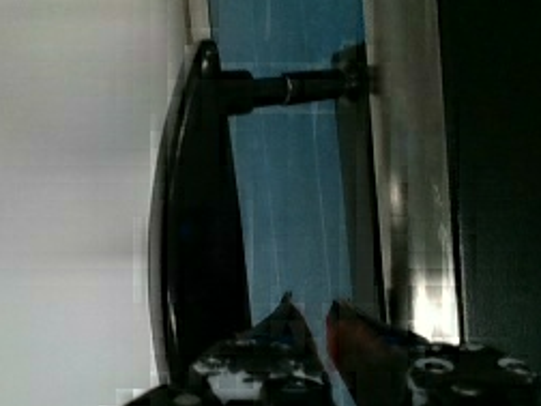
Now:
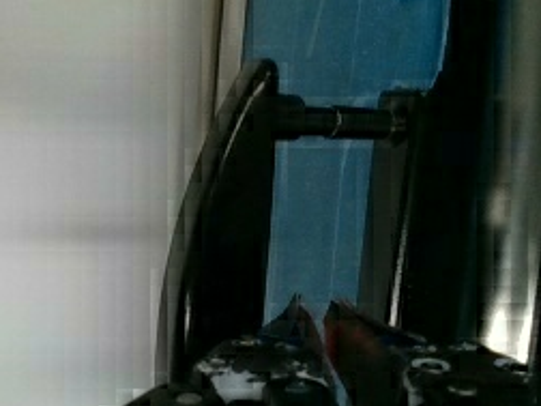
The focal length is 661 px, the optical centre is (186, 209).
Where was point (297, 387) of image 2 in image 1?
on the gripper
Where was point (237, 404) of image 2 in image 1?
on the gripper
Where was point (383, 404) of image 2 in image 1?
on the gripper
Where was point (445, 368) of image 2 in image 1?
on the gripper
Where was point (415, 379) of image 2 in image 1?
on the gripper
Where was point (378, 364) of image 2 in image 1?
on the gripper
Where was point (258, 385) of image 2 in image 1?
on the gripper
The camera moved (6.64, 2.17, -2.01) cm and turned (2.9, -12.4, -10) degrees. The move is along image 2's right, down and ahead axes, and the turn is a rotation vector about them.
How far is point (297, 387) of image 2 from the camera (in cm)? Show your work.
Same point in image 1: it moves with the camera, so can't triangulate
Depth ≈ 11.4 cm
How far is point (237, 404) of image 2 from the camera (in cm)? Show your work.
Same point in image 1: it moves with the camera, so can't triangulate
Depth ≈ 10.8 cm
